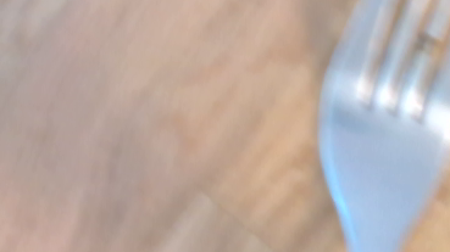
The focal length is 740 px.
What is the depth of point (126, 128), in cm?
17.0
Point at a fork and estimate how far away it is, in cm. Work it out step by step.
Pixel: (396, 101)
Edges: (320, 135), (441, 174)
Size in pixels = sqrt((441 - 320)**2 + (174 - 135)**2) = 127 px
True size ~ 2.9 cm
Depth = focal length * true size / size in pixels = 740 * 2.9 / 127 = 16.9 cm
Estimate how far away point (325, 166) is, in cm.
17.1
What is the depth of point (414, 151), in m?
0.171
